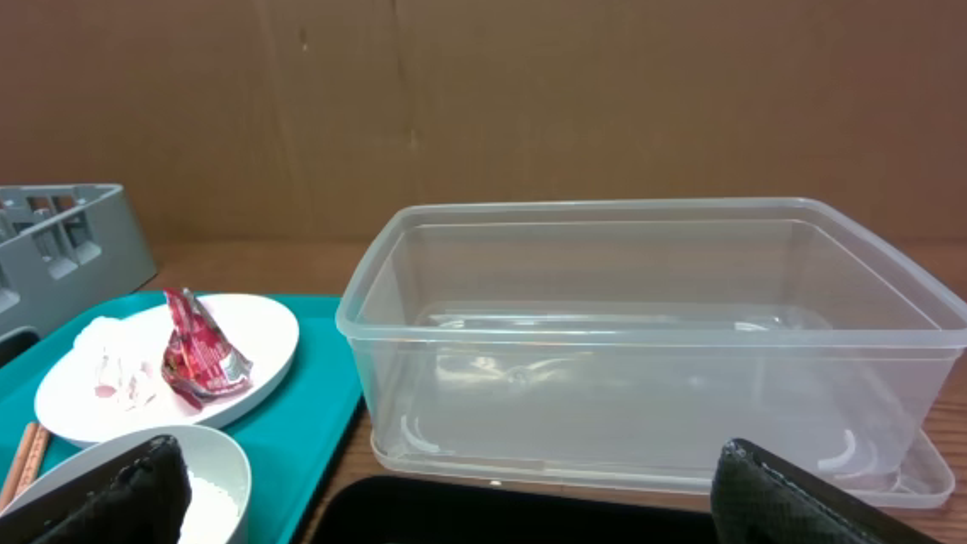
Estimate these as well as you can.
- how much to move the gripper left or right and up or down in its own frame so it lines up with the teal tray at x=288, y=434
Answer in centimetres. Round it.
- 11 cm to the left / 18 cm down
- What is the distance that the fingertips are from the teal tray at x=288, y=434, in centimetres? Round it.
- Approximately 30 cm
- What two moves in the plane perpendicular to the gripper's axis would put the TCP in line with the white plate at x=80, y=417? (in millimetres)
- 255 mm to the left / 181 mm down
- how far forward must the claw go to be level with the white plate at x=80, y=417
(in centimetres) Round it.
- Approximately 23 cm
